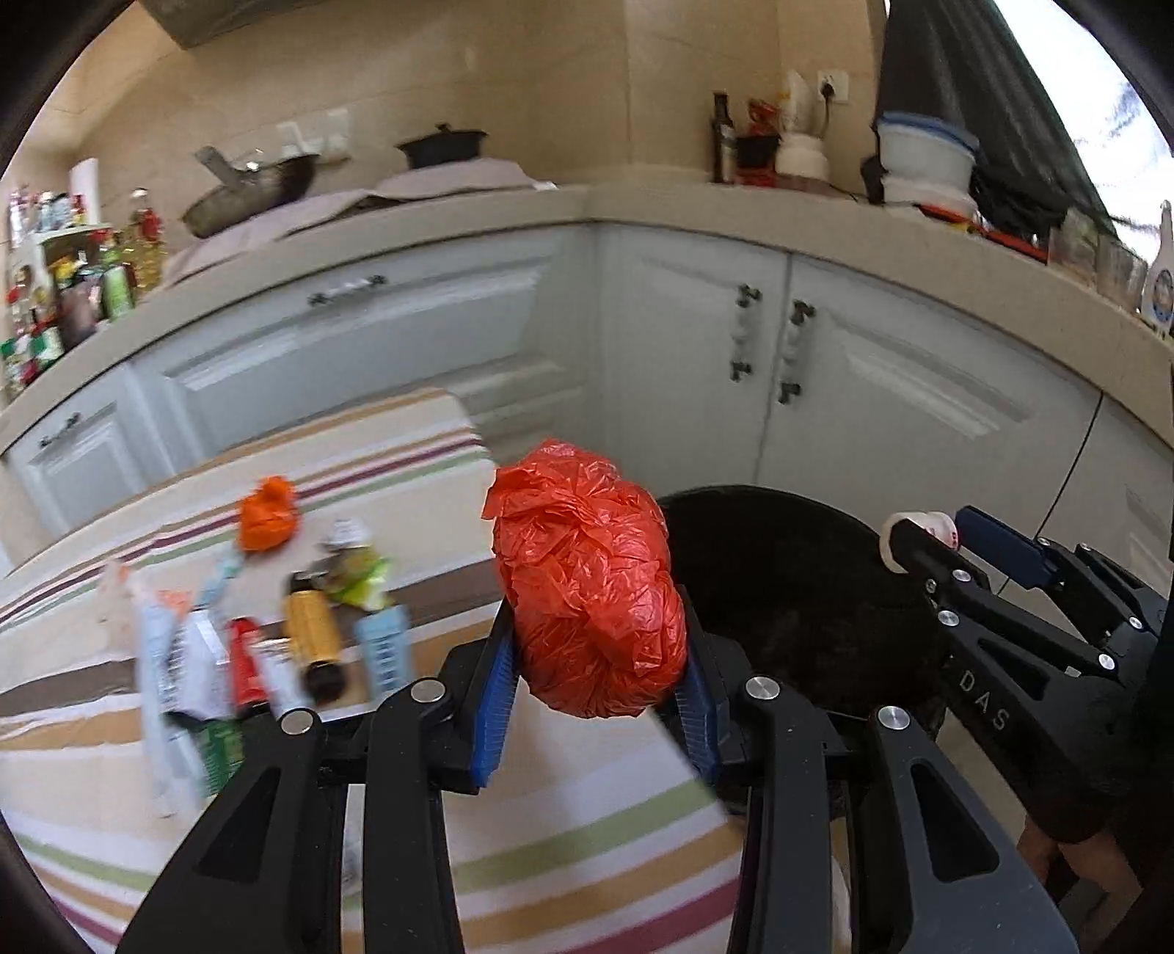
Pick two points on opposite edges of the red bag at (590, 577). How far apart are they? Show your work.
Actual size ≈ 4.0 cm
Edges: (508, 598), (669, 558)
Size in the image = sqrt((669 - 508)^2 + (598 - 558)^2) = 166 px
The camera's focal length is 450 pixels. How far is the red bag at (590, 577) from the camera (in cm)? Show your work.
Depth = focal length * actual size / size in the image = 450 * 4.0 / 166 = 10.8 cm
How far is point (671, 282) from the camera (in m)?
0.575
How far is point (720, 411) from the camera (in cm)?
58.7
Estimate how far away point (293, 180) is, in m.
0.538
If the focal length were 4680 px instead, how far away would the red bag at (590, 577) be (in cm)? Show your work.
Depth = focal length * actual size / size in the image = 4680 * 4.0 / 166 = 112.8 cm
